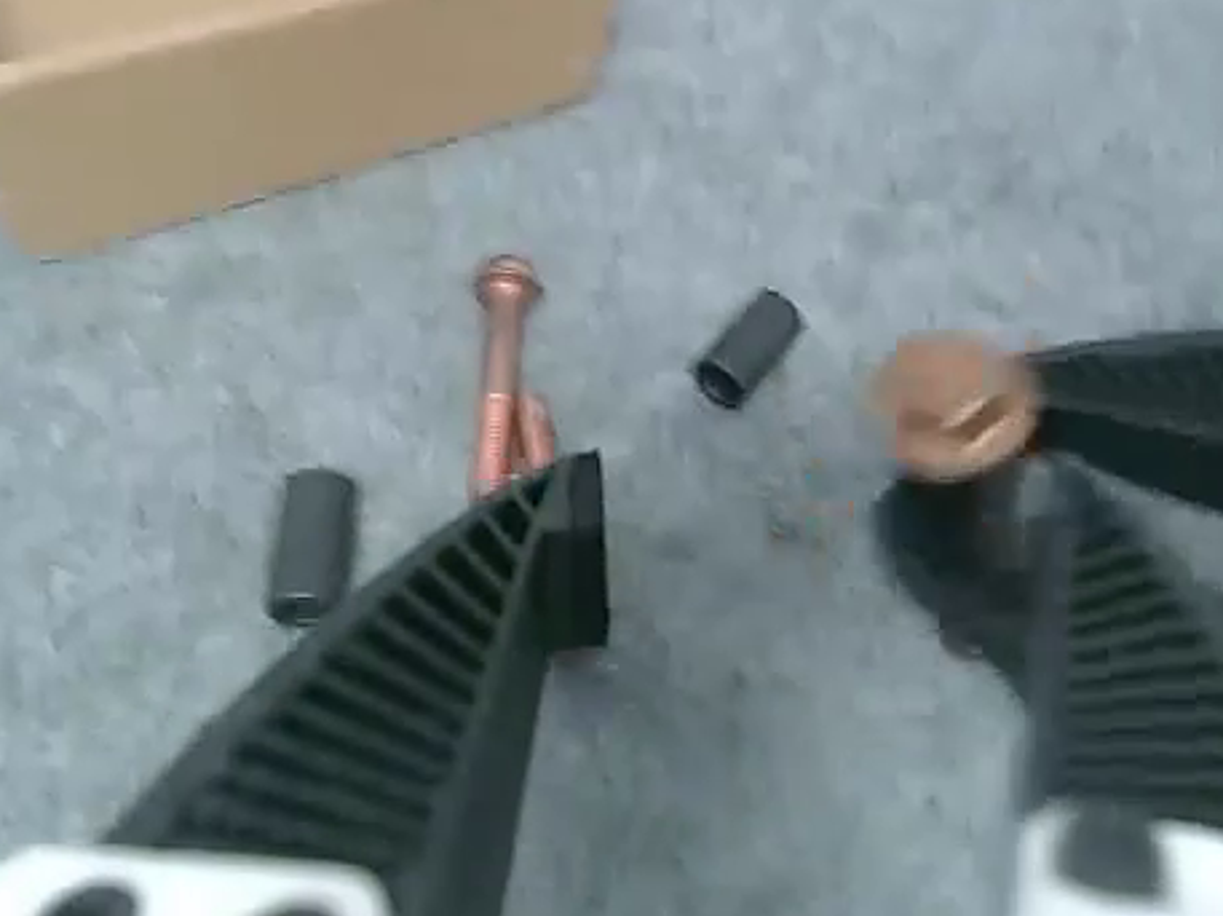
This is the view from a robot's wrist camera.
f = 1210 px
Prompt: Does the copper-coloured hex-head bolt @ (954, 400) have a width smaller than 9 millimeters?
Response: no

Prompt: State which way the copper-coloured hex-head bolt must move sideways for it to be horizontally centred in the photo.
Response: left

